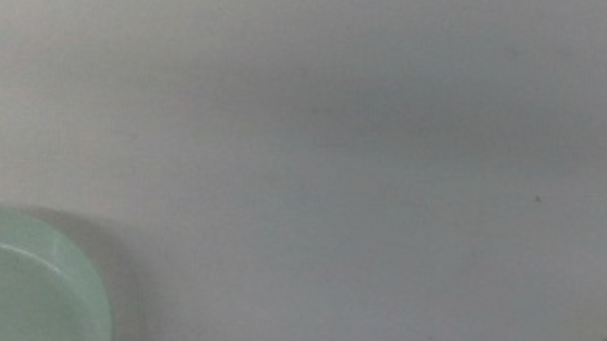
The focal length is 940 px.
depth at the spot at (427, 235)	48 cm
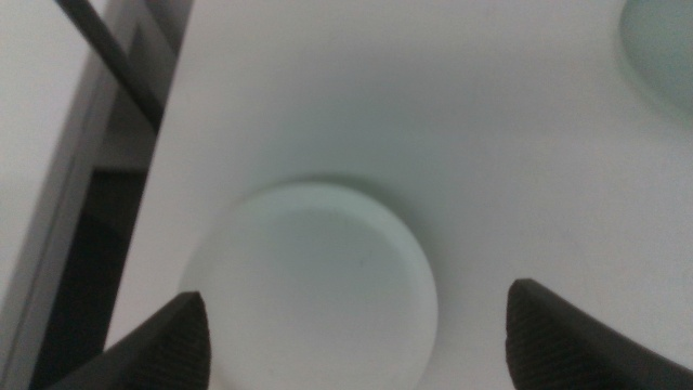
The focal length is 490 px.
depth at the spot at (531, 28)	46 cm
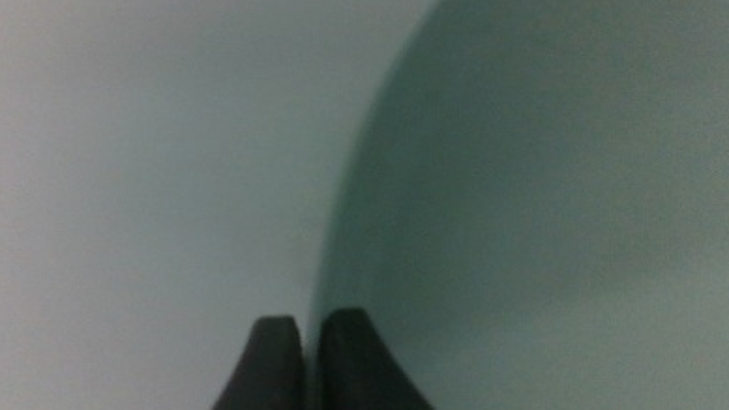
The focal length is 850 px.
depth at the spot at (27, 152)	16 cm
